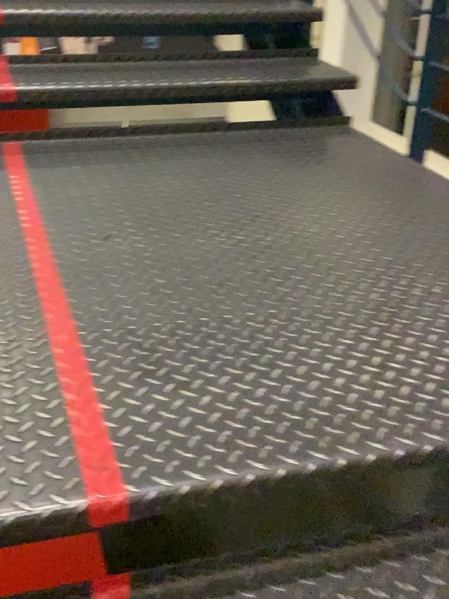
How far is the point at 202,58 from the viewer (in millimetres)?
2601

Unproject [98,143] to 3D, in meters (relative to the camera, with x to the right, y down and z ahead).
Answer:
(-0.37, -0.46, 2.28)

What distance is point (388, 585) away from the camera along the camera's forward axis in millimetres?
1144

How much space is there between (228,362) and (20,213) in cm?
74

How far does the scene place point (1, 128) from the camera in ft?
7.41

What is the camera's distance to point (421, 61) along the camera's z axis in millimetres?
2304

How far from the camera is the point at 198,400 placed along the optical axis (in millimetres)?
1185

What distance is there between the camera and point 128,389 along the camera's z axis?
1.19 meters

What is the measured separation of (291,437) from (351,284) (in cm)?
51

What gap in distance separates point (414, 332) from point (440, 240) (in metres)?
0.43

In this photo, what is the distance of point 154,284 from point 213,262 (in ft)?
0.53

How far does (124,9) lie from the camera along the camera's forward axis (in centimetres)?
271

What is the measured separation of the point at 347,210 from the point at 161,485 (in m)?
1.06

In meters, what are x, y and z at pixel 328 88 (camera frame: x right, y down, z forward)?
(0.35, -0.71, 2.61)

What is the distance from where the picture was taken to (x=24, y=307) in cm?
139

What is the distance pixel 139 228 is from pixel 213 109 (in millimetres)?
889

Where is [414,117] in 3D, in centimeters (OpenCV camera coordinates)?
(58, -55, 239)

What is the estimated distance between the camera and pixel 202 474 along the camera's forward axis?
1046 mm
